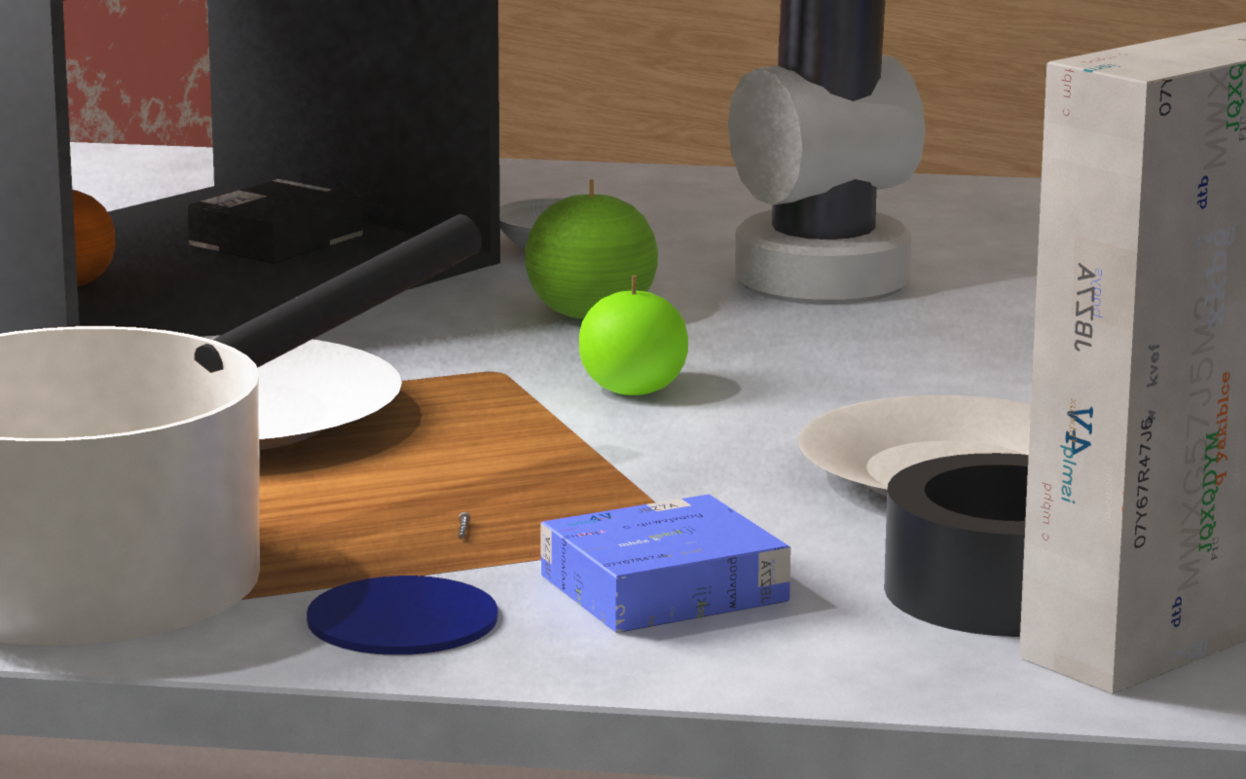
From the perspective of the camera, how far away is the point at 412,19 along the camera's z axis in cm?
195.7

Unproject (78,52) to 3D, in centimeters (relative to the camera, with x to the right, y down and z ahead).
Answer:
(-84.6, -52.4, 488.6)

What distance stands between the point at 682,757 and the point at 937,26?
315.8cm

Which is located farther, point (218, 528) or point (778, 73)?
point (778, 73)

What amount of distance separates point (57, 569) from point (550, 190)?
32.96 inches

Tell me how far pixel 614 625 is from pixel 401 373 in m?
0.40

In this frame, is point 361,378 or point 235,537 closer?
point 235,537

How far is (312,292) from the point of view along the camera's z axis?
151.8cm

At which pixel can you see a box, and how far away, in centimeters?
(665, 562), 139.5 centimeters

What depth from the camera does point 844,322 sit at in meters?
1.85

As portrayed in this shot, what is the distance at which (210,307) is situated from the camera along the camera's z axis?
184.1 centimetres

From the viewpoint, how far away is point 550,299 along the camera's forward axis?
1830 mm

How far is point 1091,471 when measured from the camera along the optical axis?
130.8 cm

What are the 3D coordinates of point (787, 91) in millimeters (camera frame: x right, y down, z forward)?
(97, -176, 1851)

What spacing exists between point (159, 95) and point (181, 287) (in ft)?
10.62

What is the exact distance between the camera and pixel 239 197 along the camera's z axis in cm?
198.0

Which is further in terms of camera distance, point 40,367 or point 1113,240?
point 40,367

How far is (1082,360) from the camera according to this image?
129.9cm
